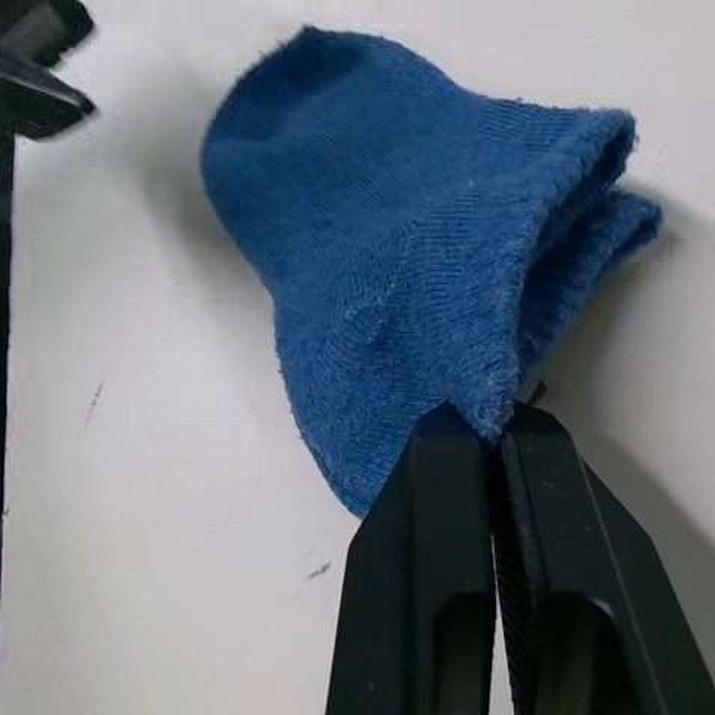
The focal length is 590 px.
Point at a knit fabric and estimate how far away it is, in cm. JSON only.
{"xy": [428, 224], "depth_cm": 12.0}
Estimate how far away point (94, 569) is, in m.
0.158
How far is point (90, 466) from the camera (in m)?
0.178
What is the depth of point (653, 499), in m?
0.102
